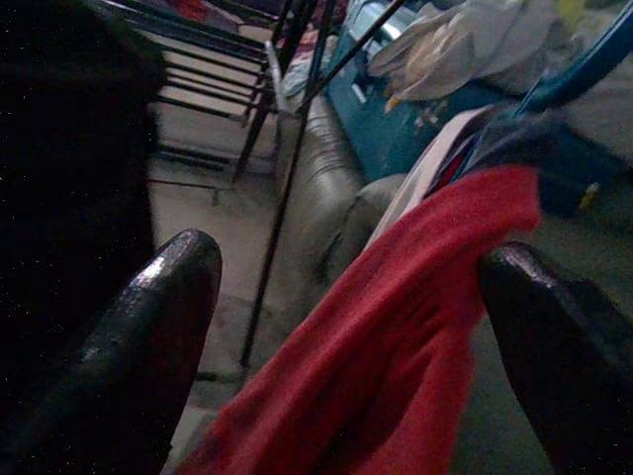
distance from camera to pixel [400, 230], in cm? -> 11.3 centimetres
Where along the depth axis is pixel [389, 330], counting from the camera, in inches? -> 4.3 inches
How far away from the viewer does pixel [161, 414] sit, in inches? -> 2.7 inches
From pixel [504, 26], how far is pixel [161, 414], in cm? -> 64.3 centimetres
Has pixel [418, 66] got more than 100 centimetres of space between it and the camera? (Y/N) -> N
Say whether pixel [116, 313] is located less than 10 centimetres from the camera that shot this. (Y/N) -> Y
